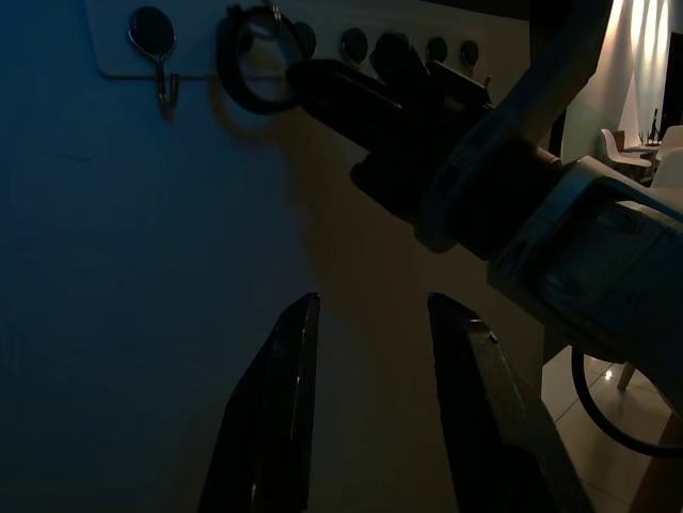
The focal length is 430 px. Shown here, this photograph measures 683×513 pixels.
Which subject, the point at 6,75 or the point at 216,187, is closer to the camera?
the point at 6,75

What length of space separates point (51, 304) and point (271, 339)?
0.135m

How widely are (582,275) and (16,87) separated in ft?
0.680

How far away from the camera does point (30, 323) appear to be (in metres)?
0.169

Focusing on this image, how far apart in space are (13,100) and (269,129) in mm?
107

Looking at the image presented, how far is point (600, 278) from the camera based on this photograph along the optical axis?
0.128m

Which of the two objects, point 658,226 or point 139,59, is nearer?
point 658,226

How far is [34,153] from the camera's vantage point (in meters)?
0.162

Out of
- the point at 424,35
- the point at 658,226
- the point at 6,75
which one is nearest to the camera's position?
the point at 658,226

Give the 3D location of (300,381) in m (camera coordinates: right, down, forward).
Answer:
(-0.007, 0.023, 0.078)

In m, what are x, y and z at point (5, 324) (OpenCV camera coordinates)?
(-0.131, 0.026, 0.164)

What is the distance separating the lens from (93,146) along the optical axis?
0.571ft

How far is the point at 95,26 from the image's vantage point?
0.547ft

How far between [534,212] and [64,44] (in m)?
0.184

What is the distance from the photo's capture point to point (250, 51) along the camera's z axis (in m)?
0.205

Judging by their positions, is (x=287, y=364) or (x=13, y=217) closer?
(x=287, y=364)

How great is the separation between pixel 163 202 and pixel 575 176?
168 mm

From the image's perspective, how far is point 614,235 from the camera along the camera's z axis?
0.126 metres

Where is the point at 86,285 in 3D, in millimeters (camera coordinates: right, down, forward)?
(-109, 12, 181)

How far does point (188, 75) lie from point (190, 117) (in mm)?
18

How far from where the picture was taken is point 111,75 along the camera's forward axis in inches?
6.82

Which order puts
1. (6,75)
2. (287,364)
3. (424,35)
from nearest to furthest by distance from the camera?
(287,364) → (6,75) → (424,35)

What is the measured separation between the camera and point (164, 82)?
186 mm
